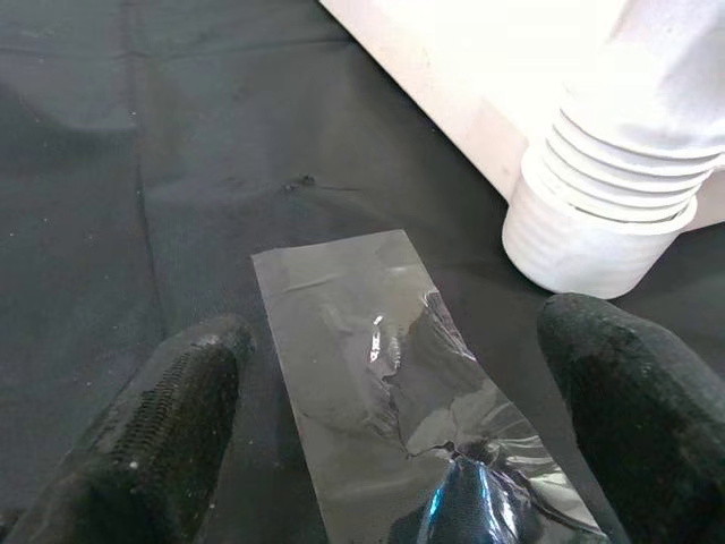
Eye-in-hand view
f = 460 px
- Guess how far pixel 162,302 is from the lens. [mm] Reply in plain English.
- Pixel 162,302 appears at a camera distance of 164 mm.
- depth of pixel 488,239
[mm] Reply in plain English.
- The range from the camera to pixel 488,239 is 197 mm.
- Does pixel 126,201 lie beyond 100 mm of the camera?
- Yes.
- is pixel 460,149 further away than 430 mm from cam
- No.
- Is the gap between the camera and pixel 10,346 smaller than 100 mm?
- No.
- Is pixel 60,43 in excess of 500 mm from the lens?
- No.
